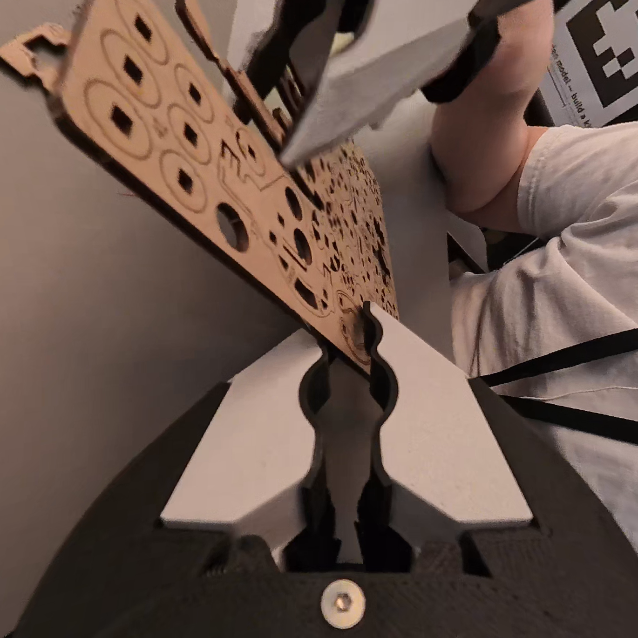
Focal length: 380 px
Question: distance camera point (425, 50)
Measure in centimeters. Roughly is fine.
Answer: 11 centimeters

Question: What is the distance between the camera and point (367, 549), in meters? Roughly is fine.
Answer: 0.17 meters

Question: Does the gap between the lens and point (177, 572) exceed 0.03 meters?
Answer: yes

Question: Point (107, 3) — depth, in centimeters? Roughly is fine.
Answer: 7 centimeters

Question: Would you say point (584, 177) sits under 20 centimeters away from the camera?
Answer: no

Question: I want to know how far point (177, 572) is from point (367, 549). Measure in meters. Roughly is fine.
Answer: 0.14 meters

